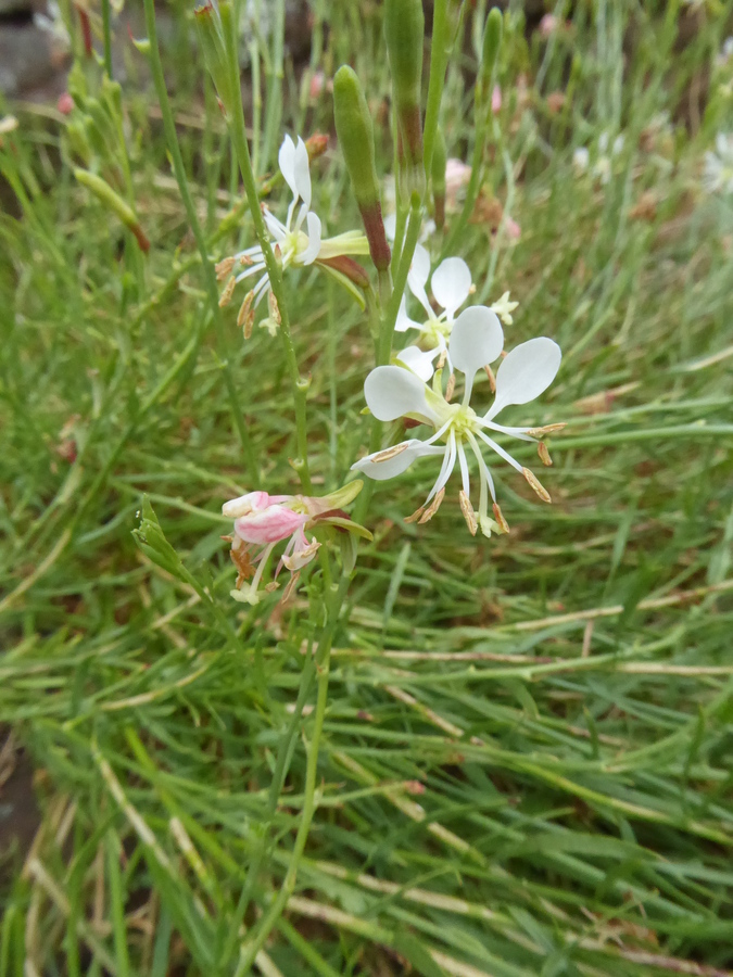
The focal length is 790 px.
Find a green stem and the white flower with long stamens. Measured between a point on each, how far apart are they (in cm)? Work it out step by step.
Green stem: pixel (272, 261), depth ≈ 8.6 cm
White flower with long stamens: pixel (463, 417), depth ≈ 9.4 cm
Gap across the image ≈ 2.7 cm
Depth gap = 9.4 − 8.6 = 0.8 cm
Total distance = √(gap across the image² + depth gap²) = √(2.7² + 0.8²) = 2.8 cm
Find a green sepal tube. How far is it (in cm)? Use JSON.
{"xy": [359, 157], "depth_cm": 8.6}
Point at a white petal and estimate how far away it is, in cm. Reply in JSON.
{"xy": [395, 460], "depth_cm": 8.7}
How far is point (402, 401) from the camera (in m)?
0.087
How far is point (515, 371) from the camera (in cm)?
9.3
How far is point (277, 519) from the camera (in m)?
0.087
